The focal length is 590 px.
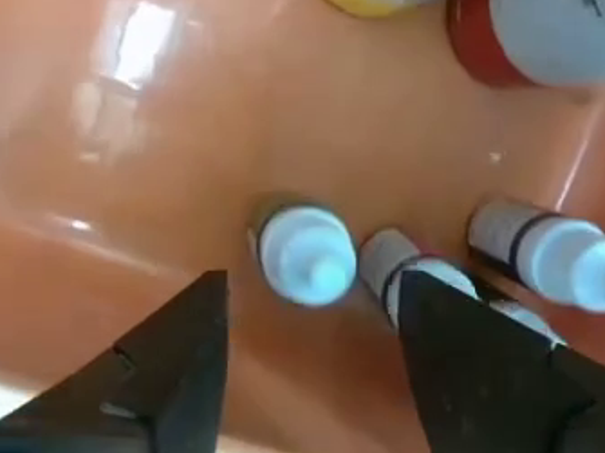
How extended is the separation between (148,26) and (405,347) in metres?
0.090

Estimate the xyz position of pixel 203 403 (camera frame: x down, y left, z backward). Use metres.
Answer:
(0.024, 0.014, -0.081)

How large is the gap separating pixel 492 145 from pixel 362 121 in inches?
1.35

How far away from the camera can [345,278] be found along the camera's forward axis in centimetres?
11.0

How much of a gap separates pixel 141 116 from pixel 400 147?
6.3 cm

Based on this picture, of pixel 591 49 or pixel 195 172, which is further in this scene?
pixel 195 172

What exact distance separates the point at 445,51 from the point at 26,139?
0.102 m

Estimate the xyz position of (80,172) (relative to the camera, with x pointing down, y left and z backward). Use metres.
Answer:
(-0.013, 0.052, -0.135)

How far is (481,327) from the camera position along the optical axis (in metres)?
0.085

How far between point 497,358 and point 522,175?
88 mm

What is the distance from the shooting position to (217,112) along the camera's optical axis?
0.455 feet

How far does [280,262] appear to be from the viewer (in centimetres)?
11.1

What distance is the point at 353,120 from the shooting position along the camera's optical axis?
0.473ft

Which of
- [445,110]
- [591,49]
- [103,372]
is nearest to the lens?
[103,372]

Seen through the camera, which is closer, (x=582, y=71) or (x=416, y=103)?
(x=582, y=71)

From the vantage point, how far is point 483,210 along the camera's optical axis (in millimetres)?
151

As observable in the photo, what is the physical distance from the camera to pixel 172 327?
0.265 ft

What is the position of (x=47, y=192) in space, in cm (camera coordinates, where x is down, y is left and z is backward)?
(-0.8, 6.0, -13.5)

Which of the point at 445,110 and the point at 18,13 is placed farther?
the point at 445,110

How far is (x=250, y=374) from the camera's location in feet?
0.409

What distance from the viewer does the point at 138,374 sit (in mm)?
67

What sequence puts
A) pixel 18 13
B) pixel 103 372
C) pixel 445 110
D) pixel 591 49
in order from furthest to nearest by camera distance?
pixel 445 110 → pixel 18 13 → pixel 591 49 → pixel 103 372

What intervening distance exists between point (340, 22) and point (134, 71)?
0.050m
